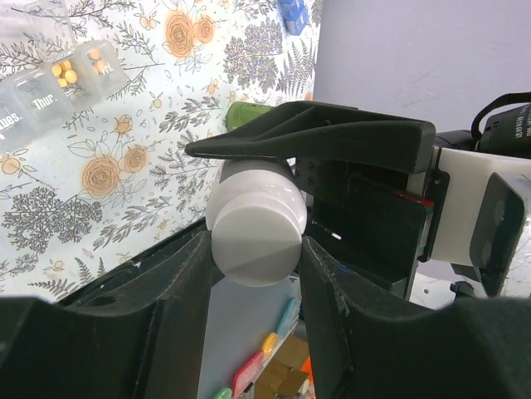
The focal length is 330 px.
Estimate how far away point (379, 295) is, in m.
0.080
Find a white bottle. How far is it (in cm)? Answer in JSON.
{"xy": [257, 215], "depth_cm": 13.0}
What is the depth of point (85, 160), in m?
0.296
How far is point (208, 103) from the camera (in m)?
0.414
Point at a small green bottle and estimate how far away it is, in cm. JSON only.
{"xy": [242, 112], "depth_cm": 44.1}
